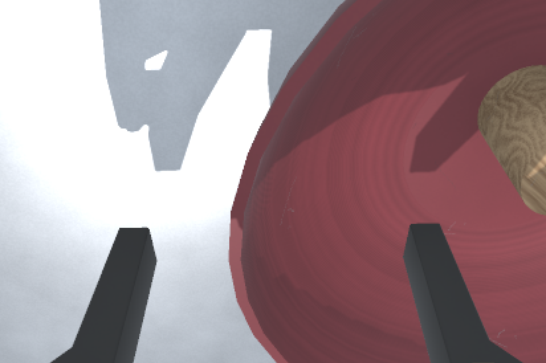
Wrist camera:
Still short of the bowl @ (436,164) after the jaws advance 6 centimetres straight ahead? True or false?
False.
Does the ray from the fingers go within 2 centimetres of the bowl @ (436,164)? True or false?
False.
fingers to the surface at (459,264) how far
8.4 centimetres.
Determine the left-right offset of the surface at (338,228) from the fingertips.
2.0 centimetres right.
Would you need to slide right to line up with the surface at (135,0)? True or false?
False.
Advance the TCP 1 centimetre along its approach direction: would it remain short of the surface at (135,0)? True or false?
True.
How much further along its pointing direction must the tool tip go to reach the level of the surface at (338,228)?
1.8 centimetres.
